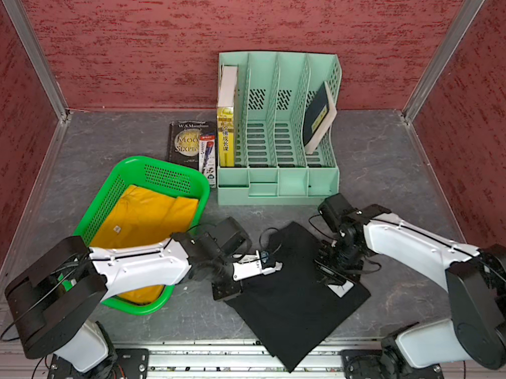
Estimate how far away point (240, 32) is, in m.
1.03
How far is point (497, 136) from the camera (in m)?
0.88
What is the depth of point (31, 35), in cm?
102.5
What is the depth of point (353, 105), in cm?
126.4
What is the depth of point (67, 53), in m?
1.10
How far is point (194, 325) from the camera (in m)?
0.81
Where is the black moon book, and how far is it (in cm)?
(184, 135), 113.9 cm
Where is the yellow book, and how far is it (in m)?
(226, 106), 0.867 m
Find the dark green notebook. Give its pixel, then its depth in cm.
(320, 111), 102.8 cm
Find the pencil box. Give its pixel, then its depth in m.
(207, 144), 1.094 m
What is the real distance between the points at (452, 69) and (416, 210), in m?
0.42
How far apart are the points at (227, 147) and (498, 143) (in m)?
0.67
